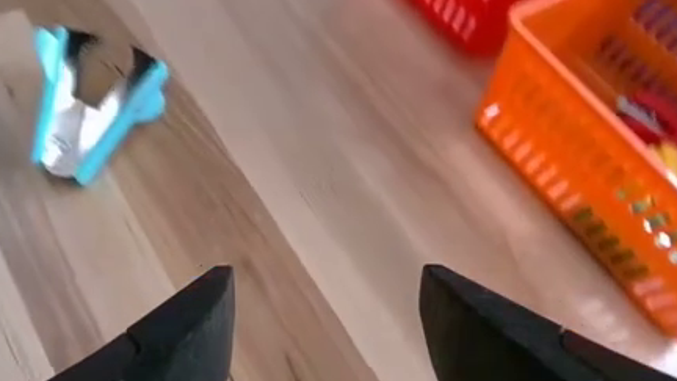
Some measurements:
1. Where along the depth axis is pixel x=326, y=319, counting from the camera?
I'd say 0.179 metres.
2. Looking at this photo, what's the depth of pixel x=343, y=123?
Somewhere near 0.224 metres.
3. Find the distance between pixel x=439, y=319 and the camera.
0.097 metres, roughly.
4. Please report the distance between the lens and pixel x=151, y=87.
Roughly 0.185 metres from the viewpoint.
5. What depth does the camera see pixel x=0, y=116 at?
I'd estimate 0.179 metres.
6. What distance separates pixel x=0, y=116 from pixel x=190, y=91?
That's roughly 0.073 metres.
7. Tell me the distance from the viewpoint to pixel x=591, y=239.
0.221 metres, roughly.
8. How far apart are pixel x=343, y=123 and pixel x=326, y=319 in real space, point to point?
It comes to 0.087 metres.
